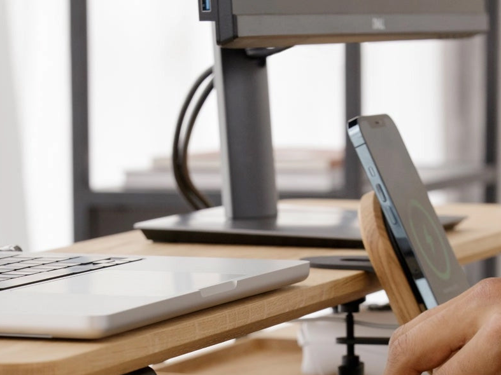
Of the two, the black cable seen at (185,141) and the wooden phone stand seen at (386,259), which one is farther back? black cable
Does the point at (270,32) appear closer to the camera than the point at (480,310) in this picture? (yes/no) No.
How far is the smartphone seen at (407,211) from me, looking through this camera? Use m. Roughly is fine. 1.3
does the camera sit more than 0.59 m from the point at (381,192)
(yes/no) Yes.
